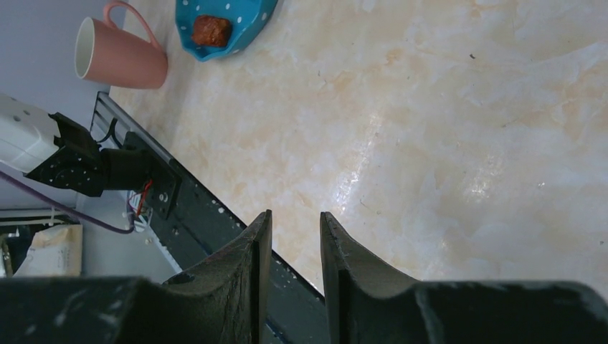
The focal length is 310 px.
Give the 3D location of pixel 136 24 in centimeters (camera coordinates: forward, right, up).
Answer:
(55.8, -30.5, 27.2)

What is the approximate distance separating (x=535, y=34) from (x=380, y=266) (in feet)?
0.627

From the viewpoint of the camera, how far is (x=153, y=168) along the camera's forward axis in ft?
1.534

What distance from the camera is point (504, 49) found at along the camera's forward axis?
0.195m

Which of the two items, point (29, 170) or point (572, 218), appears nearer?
point (572, 218)

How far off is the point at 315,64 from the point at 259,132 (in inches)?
3.71

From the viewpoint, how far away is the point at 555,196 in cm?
17.6

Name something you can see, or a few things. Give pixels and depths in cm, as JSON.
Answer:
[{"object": "pink mug", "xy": [119, 61], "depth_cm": 41.7}]

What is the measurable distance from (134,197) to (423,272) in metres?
0.475

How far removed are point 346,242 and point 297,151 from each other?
0.206m

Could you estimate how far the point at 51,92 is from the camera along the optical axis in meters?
0.611

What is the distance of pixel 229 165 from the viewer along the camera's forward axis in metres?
0.370

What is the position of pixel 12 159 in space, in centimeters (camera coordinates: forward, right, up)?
(33.8, -32.2, 1.6)

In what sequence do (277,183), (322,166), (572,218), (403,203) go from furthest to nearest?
(277,183) > (322,166) > (403,203) > (572,218)

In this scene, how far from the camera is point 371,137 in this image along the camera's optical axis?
0.252 metres

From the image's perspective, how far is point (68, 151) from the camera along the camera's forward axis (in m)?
0.369

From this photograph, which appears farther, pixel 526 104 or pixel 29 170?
pixel 29 170

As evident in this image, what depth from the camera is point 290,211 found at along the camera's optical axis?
0.305 meters
